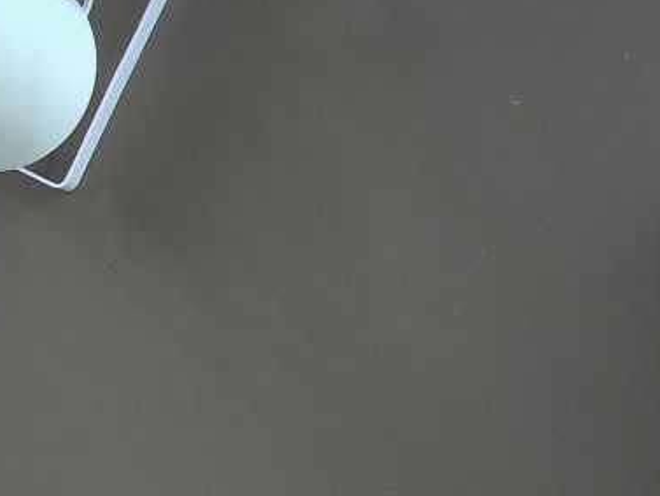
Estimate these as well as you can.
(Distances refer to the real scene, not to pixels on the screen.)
how far between pixel <524, 368> and pixel <60, 97>
Tell me briefly.
=> Roughly 8.8 in in a straight line.
If you measured from the camera, how much farther would pixel <470, 232> be than pixel <60, 97>? Tell me briefly.
=> Around 3.8 in, I think.
What's the depth to pixel <592, 428>? Tell me briefly.
=> Roughly 14.2 in from the viewpoint.
